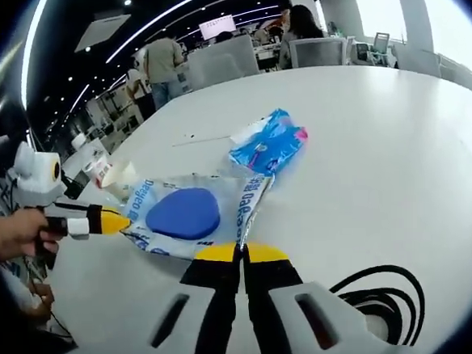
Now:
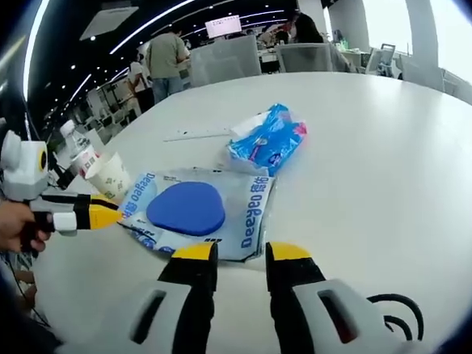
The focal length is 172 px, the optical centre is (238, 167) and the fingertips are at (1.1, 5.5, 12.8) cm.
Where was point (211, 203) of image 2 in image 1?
[207, 208]
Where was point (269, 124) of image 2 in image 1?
[269, 130]
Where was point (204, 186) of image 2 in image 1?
[201, 192]
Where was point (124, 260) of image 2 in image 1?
[126, 263]
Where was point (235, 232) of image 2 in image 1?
[228, 235]
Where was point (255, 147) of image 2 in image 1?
[255, 154]
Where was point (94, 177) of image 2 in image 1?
[112, 185]
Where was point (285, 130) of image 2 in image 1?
[286, 134]
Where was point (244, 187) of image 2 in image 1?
[238, 192]
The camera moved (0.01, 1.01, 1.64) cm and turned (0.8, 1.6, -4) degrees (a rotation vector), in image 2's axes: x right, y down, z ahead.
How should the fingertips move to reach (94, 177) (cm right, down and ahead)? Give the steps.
Same point in image 1: (112, 185)
Lens distortion: too large to triangulate
Depth ≈ 19.7 cm
Right of the camera ≈ -22.3 cm
Down from the camera ≈ 1.6 cm
Offset = (right, down, depth) - fingertips = (-22.3, 1.6, 19.7) - (1.1, 5.5, 12.8) = (-23.4, -3.9, 6.9) cm
Between the fingers? no
